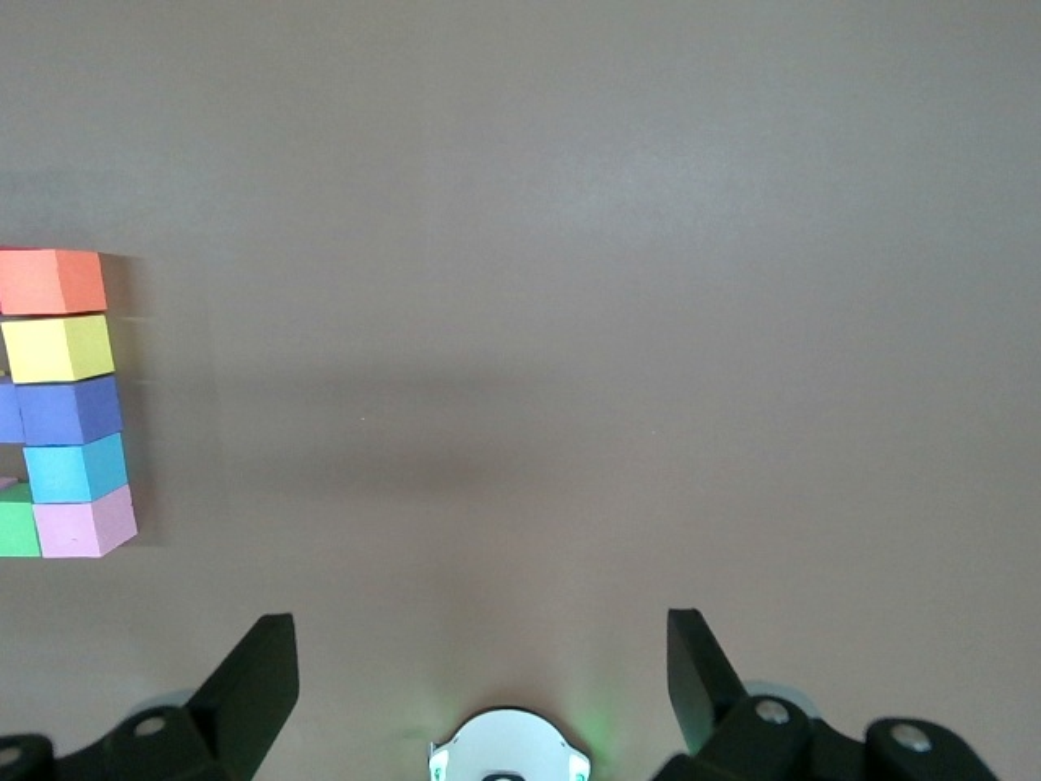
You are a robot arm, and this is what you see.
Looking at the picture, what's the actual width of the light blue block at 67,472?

5.7 cm.

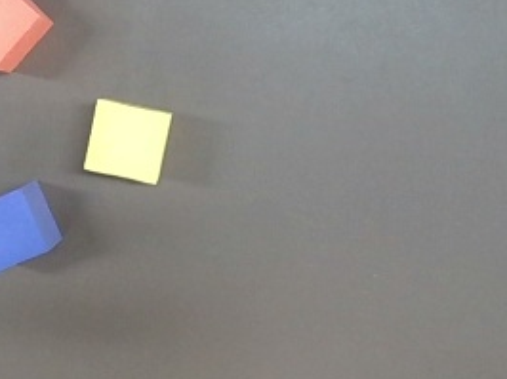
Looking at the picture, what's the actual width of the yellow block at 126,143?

6.3 cm.

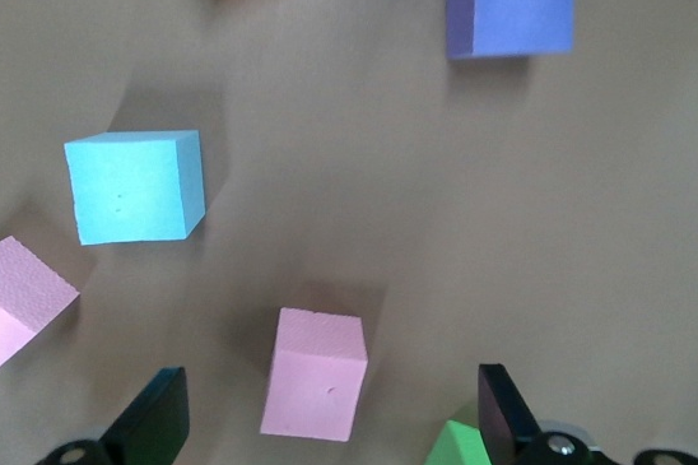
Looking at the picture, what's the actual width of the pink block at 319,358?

5.8 cm.

